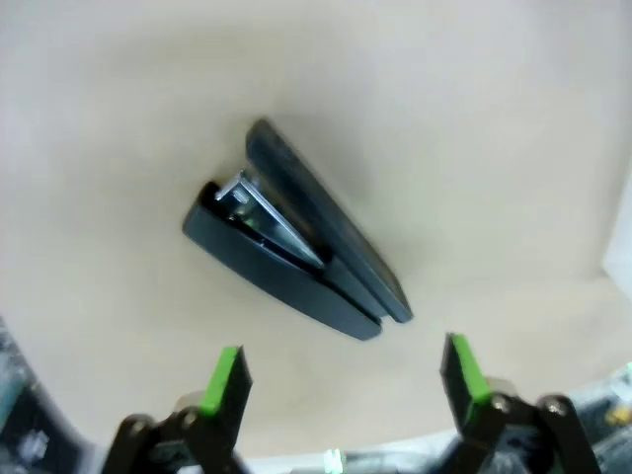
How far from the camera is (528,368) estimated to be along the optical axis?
28.5 centimetres

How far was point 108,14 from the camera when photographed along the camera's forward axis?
114mm

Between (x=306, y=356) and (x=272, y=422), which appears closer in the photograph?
(x=306, y=356)

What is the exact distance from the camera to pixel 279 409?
256 millimetres

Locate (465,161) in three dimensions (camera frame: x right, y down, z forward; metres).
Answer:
(0.075, -0.050, 0.174)

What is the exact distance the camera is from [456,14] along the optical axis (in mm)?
134

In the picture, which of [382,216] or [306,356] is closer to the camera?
[382,216]

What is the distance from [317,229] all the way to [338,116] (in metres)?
0.05

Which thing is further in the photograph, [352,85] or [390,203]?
[390,203]

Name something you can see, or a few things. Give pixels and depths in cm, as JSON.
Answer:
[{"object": "stapler", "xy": [295, 238], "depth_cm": 15.6}]

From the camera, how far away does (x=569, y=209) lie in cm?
20.0

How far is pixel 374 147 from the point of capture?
16.6 cm

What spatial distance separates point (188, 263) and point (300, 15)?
0.14 metres

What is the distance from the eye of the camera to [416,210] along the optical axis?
18.6 cm

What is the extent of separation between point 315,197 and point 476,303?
15.0cm

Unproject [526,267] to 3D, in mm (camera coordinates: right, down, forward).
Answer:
(140, 8, 219)

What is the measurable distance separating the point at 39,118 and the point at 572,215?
0.33 meters

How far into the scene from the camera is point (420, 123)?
16.1cm
